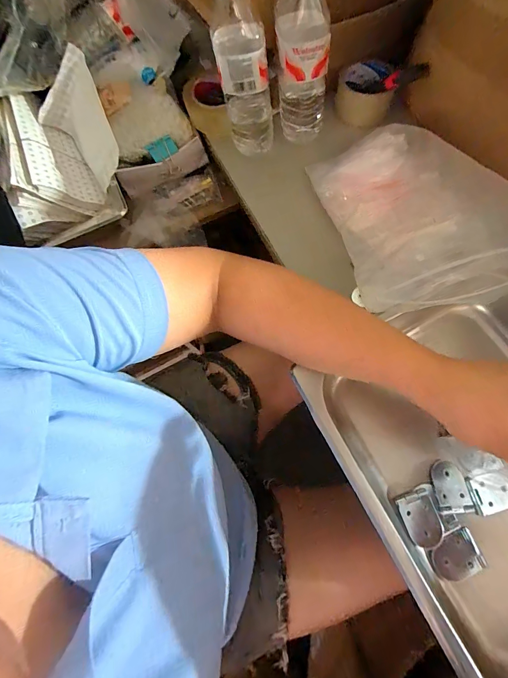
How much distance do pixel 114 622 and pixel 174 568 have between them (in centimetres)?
5.4

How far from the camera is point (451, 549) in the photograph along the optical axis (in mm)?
320

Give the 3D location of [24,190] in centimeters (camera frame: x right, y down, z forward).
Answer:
(-31.0, -21.1, 45.0)

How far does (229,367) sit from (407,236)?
336 mm

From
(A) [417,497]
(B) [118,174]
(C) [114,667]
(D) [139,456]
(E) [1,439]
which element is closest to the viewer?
(E) [1,439]

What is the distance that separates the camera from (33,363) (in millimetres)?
204

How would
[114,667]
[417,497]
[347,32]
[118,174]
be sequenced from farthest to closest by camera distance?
[118,174]
[347,32]
[417,497]
[114,667]

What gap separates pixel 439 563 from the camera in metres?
0.32

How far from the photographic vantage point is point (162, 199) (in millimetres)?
529

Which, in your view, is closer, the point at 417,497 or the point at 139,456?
the point at 139,456

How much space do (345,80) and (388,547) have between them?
592mm

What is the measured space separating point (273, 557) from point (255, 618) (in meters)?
0.07

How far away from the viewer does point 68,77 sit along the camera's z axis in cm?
47.8

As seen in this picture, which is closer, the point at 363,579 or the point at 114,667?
the point at 114,667

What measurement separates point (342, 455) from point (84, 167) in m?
0.58

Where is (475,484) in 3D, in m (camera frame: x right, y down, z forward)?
(0.219, 0.135, 0.329)

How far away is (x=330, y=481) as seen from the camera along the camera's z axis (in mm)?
606

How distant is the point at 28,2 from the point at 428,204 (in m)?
0.66

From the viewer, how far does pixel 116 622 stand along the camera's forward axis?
245 millimetres

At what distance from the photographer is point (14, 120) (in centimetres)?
47.2

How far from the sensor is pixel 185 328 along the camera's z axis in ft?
1.00

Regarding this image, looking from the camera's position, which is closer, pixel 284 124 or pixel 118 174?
pixel 284 124

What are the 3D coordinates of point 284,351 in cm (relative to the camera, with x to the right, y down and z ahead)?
(3.0, 0.6, 30.4)
